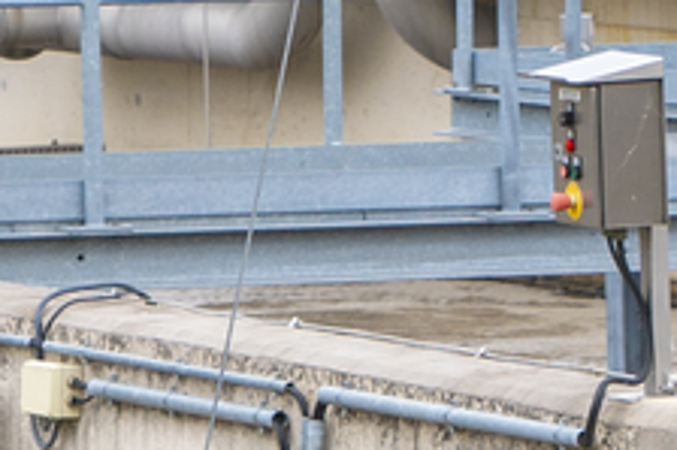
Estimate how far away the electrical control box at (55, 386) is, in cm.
1793.5
